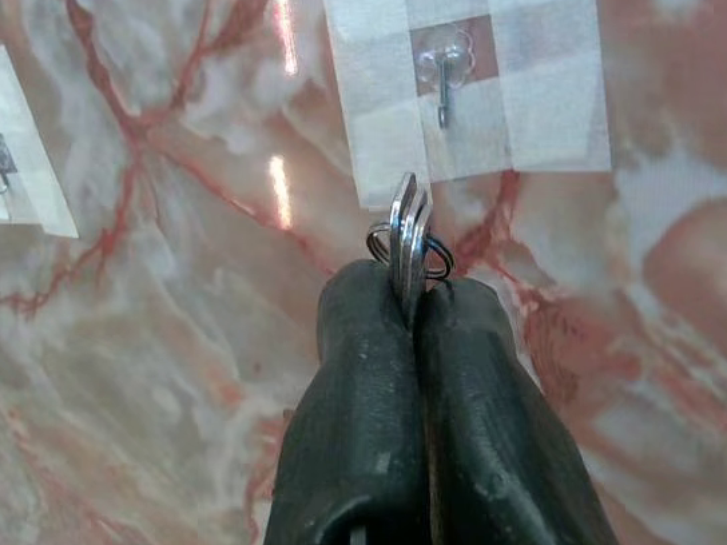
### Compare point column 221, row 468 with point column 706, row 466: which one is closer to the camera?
Point column 706, row 466

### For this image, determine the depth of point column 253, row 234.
Approximately 10.8 in

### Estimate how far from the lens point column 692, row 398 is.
Approximately 8.2 in

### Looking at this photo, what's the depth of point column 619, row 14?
Approximately 6.8 in

